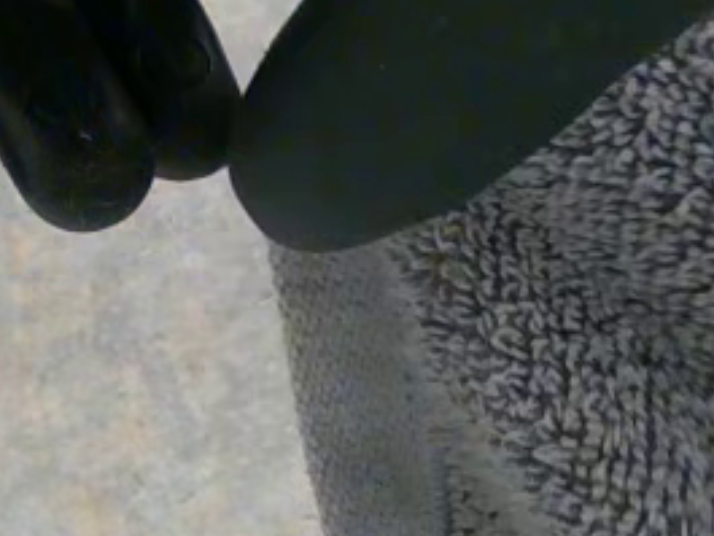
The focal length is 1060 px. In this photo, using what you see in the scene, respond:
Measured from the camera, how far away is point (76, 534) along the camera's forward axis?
0.630 m

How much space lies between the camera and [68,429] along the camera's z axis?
63.2 cm

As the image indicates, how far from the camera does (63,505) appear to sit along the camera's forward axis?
62.9cm

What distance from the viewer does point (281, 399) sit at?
660 mm

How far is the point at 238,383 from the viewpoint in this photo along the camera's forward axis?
2.145ft

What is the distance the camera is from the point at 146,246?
2.122ft

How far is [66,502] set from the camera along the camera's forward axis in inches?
24.80

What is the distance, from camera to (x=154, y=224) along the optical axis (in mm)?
648

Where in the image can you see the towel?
[637,394]
